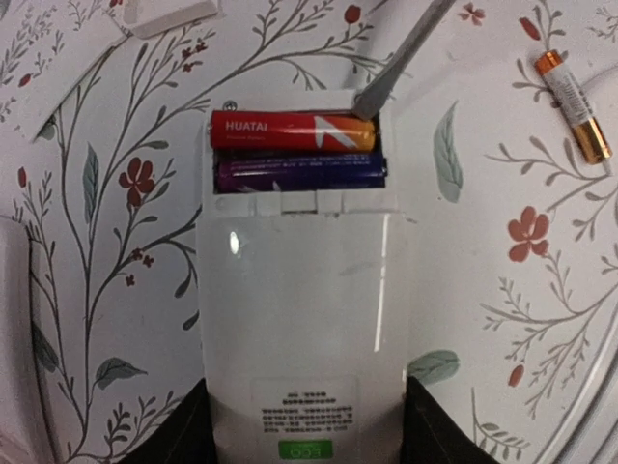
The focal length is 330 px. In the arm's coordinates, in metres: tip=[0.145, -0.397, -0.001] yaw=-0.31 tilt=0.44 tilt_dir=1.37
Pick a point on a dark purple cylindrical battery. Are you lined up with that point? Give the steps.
Dark purple cylindrical battery: pixel (363, 169)
Going straight down, the gripper lands at: (307, 394)
Offset right in the image ≈ 0.015 m
Offset up in the image ≈ 0.067 m
Image right, in the arm's axes = (cos(yaw), sin(yaw)) = (cos(-0.31), sin(-0.31)) = (0.952, -0.305)
Image up, in the arm's axes = (-sin(yaw), cos(yaw)) = (0.305, 0.952)
Move = offset right * image right + offset up * image up = 0.015 * (0.952, -0.305) + 0.067 * (0.305, 0.952) = (0.035, 0.059) m
Target = tip + move = (0.145, -0.397) + (0.035, 0.059) = (0.180, -0.338) m
Distance to move = sqrt(0.035^2 + 0.059^2) = 0.069 m
Lined up (within 0.02 m)? 0.069 >= 0.02, so no
